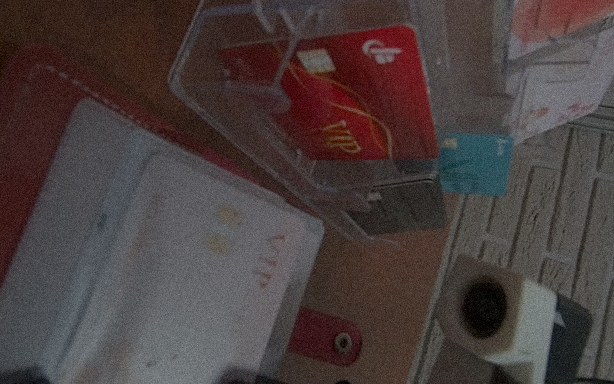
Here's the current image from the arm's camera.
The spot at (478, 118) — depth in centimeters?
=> 19.0 cm
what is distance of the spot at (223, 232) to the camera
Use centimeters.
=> 11.7 cm
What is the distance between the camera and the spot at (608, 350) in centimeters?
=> 72.0 cm
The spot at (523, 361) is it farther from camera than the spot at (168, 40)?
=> yes
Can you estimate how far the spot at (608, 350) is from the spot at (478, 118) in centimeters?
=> 69.7 cm
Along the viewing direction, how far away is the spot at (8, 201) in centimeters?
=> 7.2 cm
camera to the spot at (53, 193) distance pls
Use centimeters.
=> 7.8 cm
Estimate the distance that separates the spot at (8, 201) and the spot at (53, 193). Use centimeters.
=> 0.8 cm
